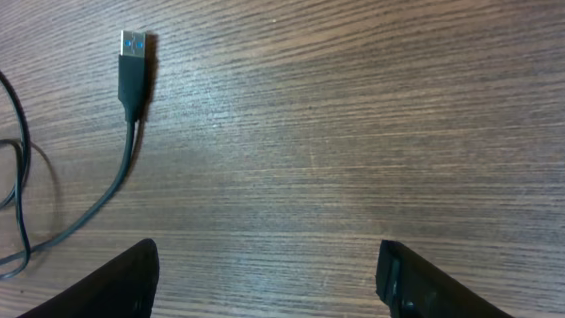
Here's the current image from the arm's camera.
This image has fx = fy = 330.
Expressed in the hand's own frame, the displacement to the USB plug is 3 inches to the left, 1 inch up and 4 inches forward.
